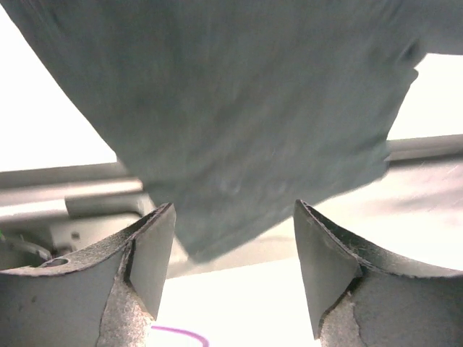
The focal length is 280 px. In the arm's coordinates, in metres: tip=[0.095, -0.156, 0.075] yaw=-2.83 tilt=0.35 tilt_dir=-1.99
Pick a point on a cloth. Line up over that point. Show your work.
Cloth: at (244, 108)
Where the gripper would land: (209, 144)
Error right in the image ~ 0.026 m
Error up in the image ~ 0.025 m
Image right, in the arm's axes = (cos(yaw), sin(yaw)) = (cos(-2.83), sin(-2.83)) = (-0.952, -0.307)
Image up, in the arm's axes = (-sin(yaw), cos(yaw)) = (0.307, -0.952)
Move = error right * image right + error up * image up = 0.026 * (-0.952, -0.307) + 0.025 * (0.307, -0.952) = (-0.017, -0.032) m
Goal = tip + move = (0.095, -0.156) + (-0.017, -0.032) = (0.078, -0.188) m
Distance to move = sqrt((-0.017)**2 + (-0.032)**2) = 0.036 m
Lined up before moving (within 0.02 m)? 0.036 >= 0.02, so no
